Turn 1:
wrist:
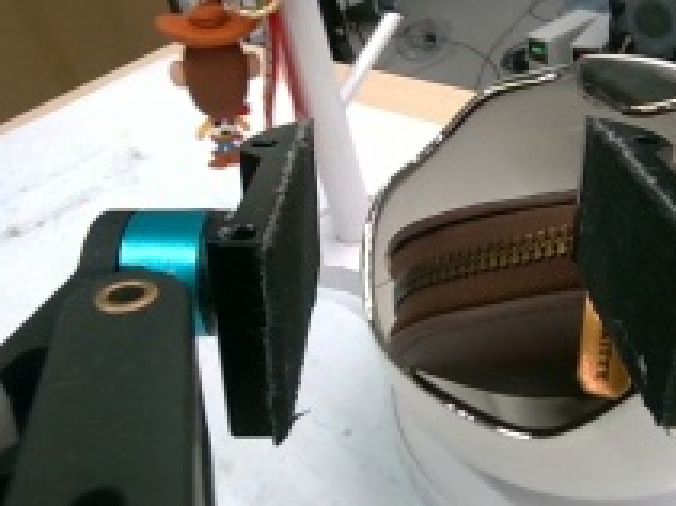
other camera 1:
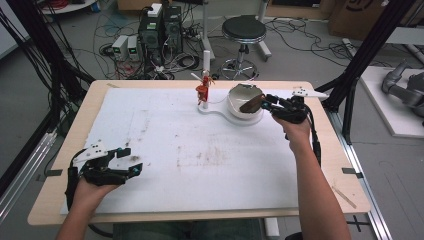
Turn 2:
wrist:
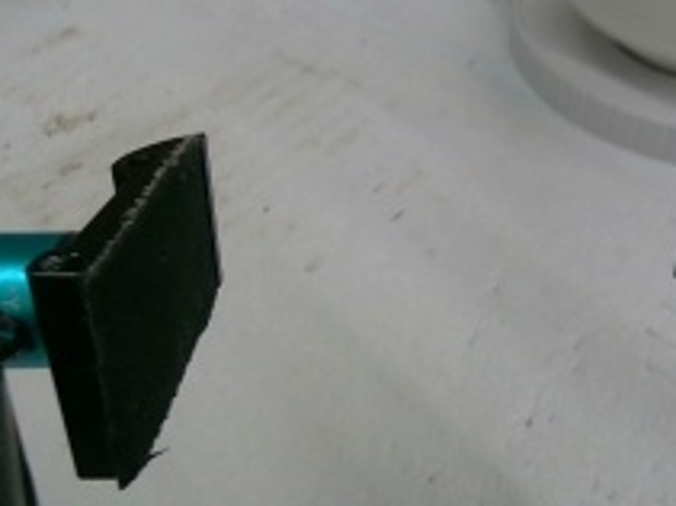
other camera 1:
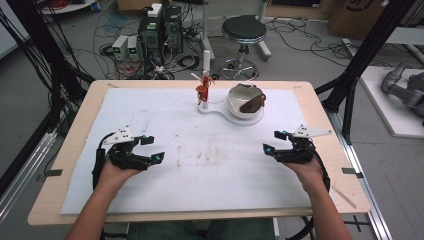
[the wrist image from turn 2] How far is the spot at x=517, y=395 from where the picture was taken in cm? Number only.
17.5
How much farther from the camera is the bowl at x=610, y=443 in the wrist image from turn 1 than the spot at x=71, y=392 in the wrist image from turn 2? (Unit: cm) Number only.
7.6
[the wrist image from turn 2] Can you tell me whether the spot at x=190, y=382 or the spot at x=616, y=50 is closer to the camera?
spot at x=190, y=382
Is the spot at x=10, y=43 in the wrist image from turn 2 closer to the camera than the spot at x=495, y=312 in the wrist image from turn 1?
No.
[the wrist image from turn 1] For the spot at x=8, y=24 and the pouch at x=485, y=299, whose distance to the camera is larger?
spot at x=8, y=24
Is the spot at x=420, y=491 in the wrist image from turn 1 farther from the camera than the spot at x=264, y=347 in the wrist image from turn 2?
Yes.
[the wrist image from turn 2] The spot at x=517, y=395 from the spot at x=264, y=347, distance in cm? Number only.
7.0
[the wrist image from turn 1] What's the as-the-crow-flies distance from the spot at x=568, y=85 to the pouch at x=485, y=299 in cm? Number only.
9.0
